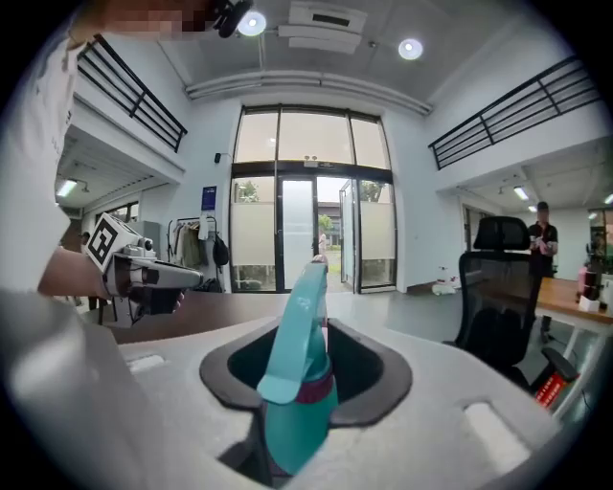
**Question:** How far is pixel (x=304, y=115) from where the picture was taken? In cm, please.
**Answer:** ~258.5 centimetres

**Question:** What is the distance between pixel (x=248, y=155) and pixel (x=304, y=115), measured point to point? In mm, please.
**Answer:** ~1572 millimetres

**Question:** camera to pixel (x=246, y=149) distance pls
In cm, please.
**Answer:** ~250.7 centimetres

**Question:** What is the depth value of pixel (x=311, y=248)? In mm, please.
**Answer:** ~2713 millimetres

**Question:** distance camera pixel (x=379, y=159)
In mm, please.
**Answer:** ~2806 millimetres

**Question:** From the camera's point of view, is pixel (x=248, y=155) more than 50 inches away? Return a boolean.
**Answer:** true

